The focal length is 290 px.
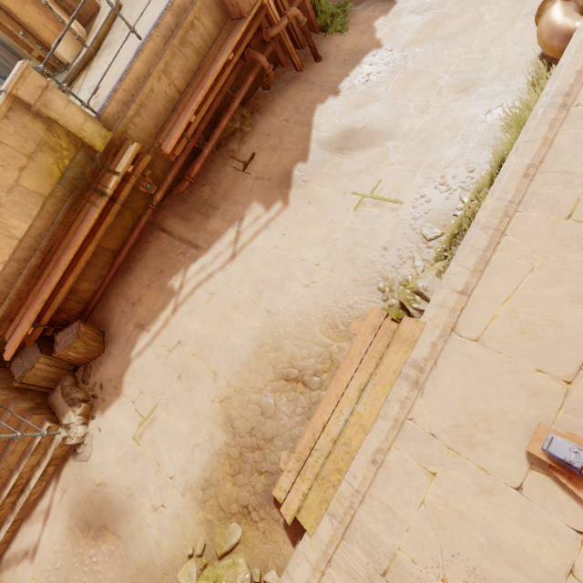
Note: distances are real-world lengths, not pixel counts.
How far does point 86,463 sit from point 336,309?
5.12 m

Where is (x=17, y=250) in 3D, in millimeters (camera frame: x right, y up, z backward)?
(-5231, 775, -5570)

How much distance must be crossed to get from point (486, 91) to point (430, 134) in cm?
126

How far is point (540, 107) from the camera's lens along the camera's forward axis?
359 centimetres

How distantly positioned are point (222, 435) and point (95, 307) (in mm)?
4536

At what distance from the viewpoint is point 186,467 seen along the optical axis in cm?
458

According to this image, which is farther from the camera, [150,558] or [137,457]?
[137,457]

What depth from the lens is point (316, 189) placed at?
6148 millimetres

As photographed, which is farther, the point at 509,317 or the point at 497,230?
the point at 497,230

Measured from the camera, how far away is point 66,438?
5.28m

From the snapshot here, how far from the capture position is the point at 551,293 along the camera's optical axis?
2.97m

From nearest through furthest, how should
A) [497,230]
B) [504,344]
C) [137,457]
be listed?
1. [504,344]
2. [497,230]
3. [137,457]

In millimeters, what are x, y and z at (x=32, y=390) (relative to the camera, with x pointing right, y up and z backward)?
(-5223, -1992, -5875)

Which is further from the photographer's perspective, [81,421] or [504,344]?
[81,421]

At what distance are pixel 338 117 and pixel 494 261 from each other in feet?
17.1

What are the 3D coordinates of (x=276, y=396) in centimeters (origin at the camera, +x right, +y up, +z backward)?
(-22, -157, -435)

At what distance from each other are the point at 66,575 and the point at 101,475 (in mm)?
1339

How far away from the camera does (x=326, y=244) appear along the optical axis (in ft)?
17.9

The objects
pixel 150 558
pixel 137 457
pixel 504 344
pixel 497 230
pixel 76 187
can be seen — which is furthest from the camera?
pixel 76 187

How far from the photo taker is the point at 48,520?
498cm

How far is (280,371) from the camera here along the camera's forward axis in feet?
14.9

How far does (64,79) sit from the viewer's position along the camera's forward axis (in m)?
7.70

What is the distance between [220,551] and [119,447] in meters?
2.49
